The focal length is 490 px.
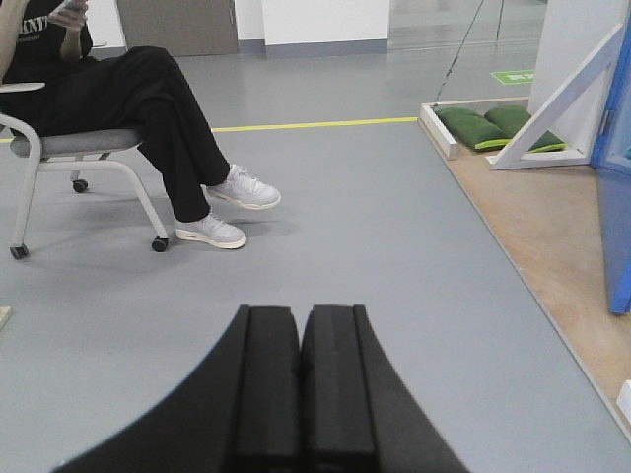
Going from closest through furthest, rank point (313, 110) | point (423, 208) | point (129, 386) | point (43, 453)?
point (43, 453) → point (129, 386) → point (423, 208) → point (313, 110)

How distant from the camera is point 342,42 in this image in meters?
3.87

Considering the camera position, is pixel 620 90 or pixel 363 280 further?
pixel 620 90

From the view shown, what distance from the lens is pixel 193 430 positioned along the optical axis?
3.31 inches

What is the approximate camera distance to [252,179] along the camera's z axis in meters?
1.75

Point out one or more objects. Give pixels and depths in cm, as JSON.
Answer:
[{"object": "grey floor", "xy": [394, 256], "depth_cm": 162.0}]

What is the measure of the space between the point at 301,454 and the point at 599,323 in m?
1.46

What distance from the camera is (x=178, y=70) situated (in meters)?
1.46

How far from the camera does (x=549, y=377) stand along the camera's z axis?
1.17m

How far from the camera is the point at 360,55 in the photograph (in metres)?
3.84

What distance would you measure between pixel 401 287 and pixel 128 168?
93.0 cm

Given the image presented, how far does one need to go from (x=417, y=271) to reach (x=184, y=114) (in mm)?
872

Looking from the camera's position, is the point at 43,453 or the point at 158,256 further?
the point at 158,256

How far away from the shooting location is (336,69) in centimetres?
358.1

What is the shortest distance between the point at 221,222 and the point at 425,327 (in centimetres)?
79.0

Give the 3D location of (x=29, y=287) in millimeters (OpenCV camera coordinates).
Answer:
(-881, 236, 1588)

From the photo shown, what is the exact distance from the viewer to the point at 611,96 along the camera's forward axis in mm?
1879

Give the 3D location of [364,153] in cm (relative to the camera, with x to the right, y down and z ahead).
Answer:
(29.5, -29.1, 231.5)
